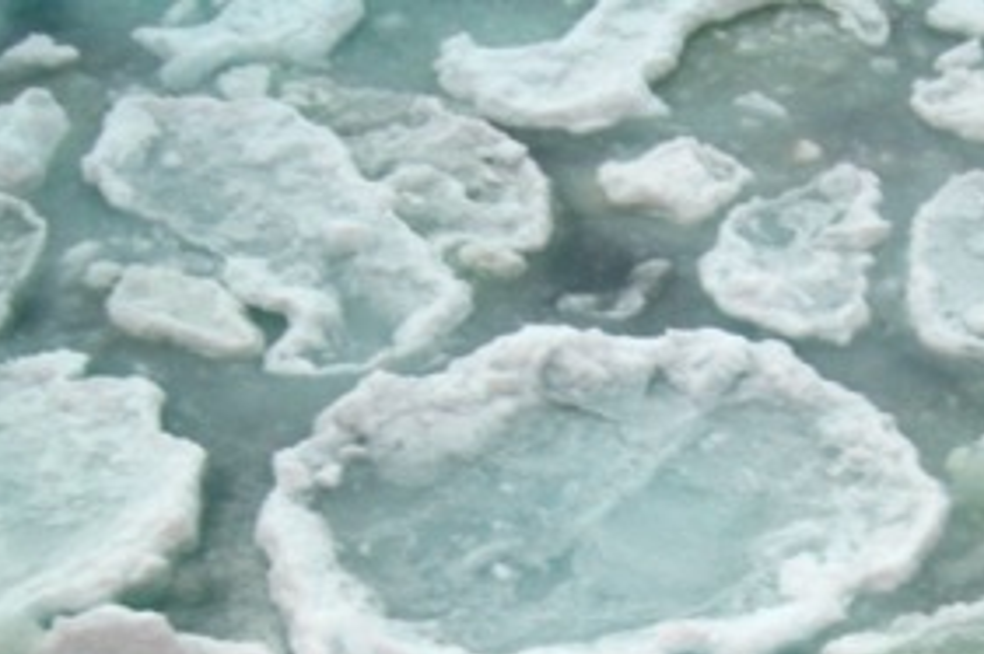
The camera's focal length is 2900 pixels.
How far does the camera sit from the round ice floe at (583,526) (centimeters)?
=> 485 centimeters.
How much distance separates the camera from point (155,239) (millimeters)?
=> 5608 millimeters.
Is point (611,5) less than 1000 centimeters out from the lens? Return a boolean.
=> True
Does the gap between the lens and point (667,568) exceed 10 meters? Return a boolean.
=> False
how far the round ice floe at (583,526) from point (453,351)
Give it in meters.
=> 0.57 meters.
